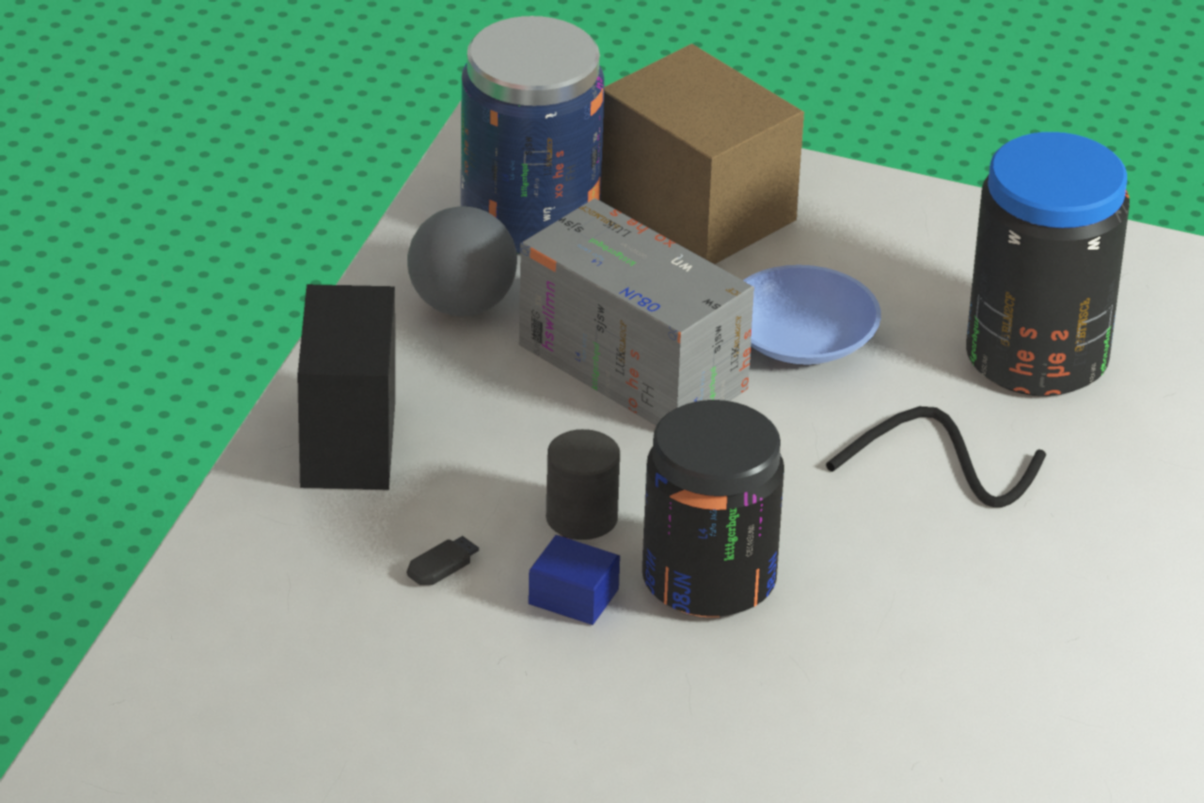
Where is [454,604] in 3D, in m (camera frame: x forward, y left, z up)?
(2.344, 0.082, -0.113)

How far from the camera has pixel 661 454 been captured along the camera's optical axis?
7.515 ft

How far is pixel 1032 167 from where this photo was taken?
2.449 m

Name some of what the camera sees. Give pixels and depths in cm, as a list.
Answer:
- plug (441, 560): 236.0 cm
- ball (462, 260): 250.8 cm

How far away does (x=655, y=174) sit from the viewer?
8.514 ft

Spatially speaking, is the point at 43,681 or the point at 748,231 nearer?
the point at 748,231

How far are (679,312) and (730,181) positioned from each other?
0.163 m

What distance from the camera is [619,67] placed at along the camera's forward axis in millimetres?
4317

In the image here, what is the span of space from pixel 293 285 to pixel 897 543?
5.545 ft

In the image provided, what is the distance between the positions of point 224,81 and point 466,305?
70.96 inches

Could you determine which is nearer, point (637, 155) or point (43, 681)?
point (637, 155)

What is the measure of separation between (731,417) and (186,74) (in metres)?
2.059

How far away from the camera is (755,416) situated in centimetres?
231.8

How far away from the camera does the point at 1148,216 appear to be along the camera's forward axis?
4.135m

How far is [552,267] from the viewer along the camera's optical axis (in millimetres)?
2473

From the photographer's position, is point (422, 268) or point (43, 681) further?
point (43, 681)

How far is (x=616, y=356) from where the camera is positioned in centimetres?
246.9

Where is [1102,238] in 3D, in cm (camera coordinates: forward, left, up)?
(243.6, -29.1, 9.5)
